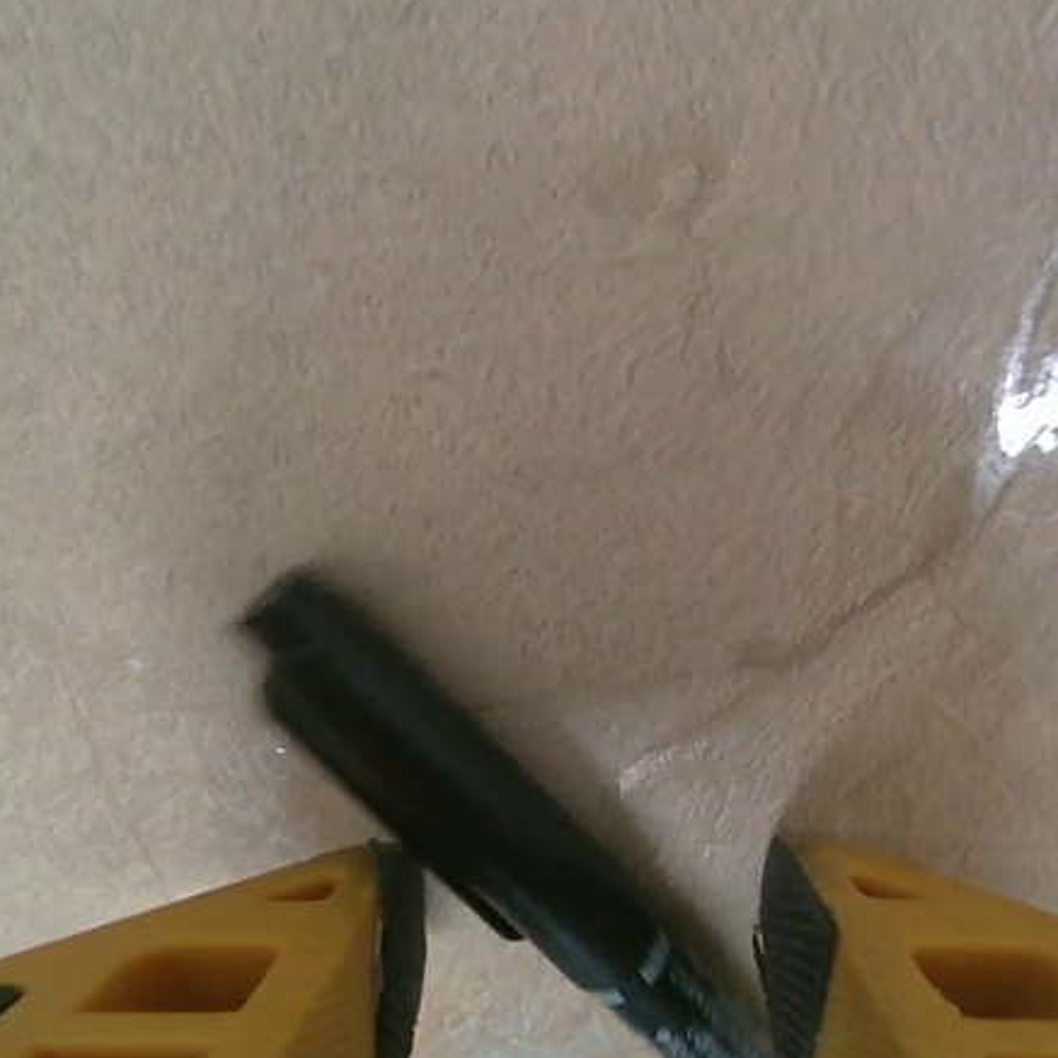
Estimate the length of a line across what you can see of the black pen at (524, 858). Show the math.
True size: about 1.3 cm
Edges: (475, 908), (569, 814)
Apparent size = sqrt((569 - 475)^2 + (908 - 814)^2) = 133 px
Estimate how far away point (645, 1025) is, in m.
0.096
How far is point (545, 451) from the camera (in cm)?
7.3
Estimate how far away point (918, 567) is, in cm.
7.5
